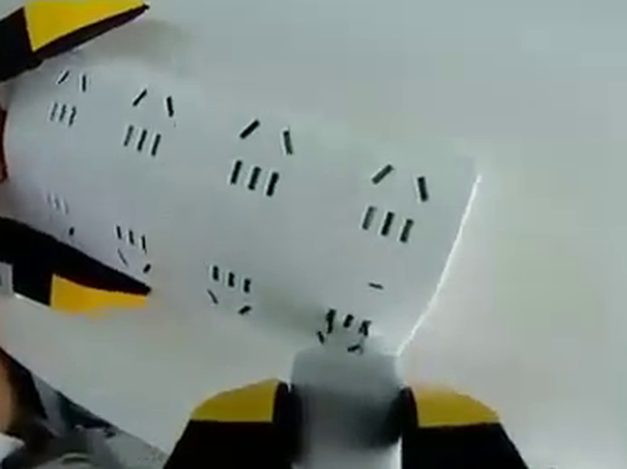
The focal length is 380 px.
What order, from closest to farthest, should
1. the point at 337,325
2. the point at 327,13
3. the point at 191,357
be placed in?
the point at 327,13 → the point at 337,325 → the point at 191,357

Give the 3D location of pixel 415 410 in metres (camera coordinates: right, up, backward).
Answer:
(0.027, -0.048, -0.093)

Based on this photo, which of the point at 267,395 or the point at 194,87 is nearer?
the point at 267,395

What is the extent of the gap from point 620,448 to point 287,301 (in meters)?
0.281

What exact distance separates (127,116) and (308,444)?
0.138 meters

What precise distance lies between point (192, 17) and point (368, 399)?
0.529 feet

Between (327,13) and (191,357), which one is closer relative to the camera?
(327,13)

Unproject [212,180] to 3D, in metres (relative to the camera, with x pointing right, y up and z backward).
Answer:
(-0.040, 0.021, -0.145)

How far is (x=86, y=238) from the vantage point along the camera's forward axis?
0.175 m

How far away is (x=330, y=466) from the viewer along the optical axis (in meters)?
0.101

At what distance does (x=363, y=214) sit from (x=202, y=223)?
0.066 metres

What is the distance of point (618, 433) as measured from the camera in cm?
18.2

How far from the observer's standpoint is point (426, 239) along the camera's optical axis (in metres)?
0.140

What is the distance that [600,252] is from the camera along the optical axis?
0.142 m

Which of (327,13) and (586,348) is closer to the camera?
(327,13)

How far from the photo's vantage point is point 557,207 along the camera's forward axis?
140 mm

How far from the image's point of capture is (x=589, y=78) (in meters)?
0.117

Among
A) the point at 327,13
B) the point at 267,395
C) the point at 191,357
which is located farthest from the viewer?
the point at 191,357

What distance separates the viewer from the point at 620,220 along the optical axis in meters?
0.135

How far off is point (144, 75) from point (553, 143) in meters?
0.175

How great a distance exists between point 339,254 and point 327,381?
0.052m

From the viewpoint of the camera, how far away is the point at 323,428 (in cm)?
10.4

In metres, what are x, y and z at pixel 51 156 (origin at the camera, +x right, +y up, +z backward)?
(-0.125, 0.035, -0.147)
